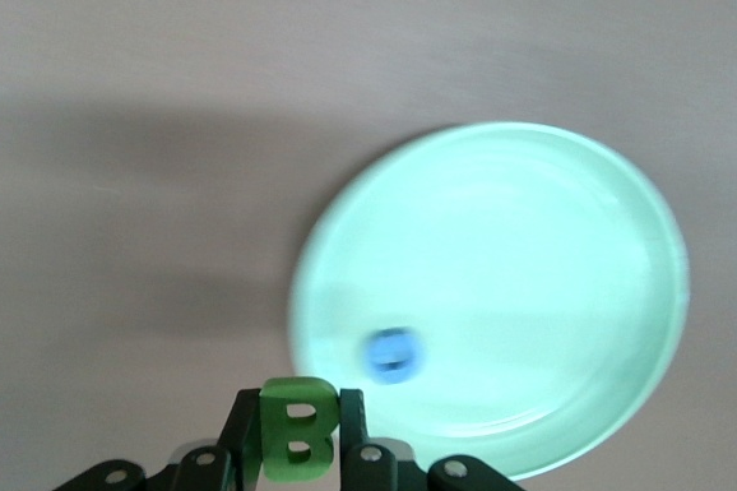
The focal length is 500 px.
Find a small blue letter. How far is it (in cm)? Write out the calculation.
Location: (392, 357)
Opposite edges: (365, 360), (420, 351)
Span in the image = sqrt((420 - 365)^2 + (360 - 351)^2) = 56 px
Physical span ≈ 3.1 cm
Depth = focal length * physical span / span in the image = 500 * 3.1 / 56 = 27.7 cm
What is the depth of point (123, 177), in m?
0.249
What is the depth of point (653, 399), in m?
0.294
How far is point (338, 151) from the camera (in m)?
0.252
